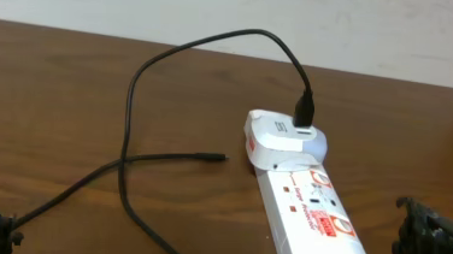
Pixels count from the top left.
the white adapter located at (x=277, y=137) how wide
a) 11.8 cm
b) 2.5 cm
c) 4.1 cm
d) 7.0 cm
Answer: d) 7.0 cm
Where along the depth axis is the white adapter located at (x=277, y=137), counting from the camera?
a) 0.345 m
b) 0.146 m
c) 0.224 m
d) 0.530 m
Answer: a) 0.345 m
